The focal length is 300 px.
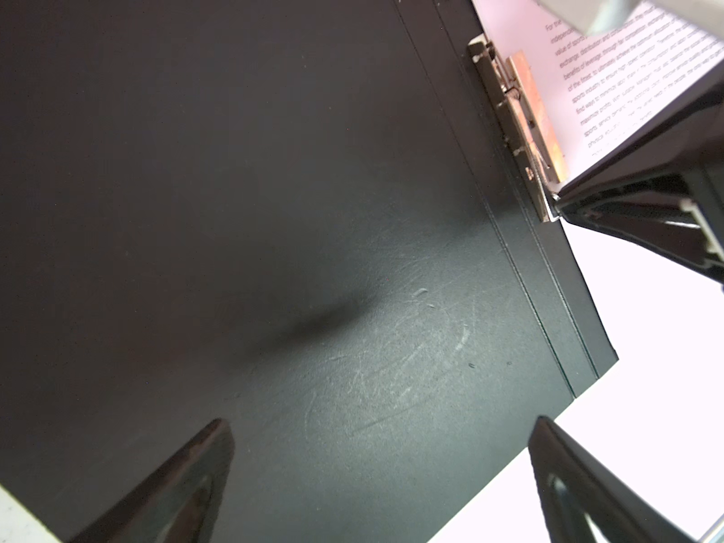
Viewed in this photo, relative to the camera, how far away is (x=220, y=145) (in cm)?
13.1

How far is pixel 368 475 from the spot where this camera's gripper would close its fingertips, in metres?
0.08

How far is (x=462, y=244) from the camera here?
6.34 inches

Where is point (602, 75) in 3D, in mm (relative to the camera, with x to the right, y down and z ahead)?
(144, -110, 174)

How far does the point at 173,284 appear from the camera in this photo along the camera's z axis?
0.13m

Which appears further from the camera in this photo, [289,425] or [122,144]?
[289,425]

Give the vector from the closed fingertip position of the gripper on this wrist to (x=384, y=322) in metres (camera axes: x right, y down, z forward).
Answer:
(0.008, -0.025, 0.060)

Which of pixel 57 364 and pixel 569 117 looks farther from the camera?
pixel 569 117

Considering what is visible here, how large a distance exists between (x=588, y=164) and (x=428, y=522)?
21.7 centimetres

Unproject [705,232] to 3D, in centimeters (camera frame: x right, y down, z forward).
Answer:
(11.0, -1.2, 9.1)

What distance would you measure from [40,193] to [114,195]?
23 mm

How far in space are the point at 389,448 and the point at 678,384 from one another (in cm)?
22.5

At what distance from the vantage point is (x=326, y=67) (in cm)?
13.7

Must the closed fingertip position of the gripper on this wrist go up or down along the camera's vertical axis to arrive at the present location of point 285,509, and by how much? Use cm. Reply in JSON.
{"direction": "down", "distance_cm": 5.9}

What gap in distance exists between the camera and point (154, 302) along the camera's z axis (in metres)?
0.13

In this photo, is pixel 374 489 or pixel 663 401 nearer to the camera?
pixel 374 489

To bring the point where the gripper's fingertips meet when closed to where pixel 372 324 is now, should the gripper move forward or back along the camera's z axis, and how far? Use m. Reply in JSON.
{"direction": "forward", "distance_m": 0.059}

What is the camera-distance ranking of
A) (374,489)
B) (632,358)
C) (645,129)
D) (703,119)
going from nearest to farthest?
(703,119) < (645,129) < (374,489) < (632,358)

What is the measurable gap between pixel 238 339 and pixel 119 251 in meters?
0.06

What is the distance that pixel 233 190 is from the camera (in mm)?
133

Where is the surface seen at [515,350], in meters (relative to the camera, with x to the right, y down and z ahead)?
(0.091, 0.043, 0.175)

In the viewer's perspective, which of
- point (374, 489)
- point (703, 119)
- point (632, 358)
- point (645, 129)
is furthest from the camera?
point (632, 358)

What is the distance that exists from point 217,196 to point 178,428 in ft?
0.32

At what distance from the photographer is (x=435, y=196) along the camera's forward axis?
15.5 centimetres

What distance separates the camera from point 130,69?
0.12 metres

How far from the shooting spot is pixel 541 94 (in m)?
0.16

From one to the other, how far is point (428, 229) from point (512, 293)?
2.47 inches
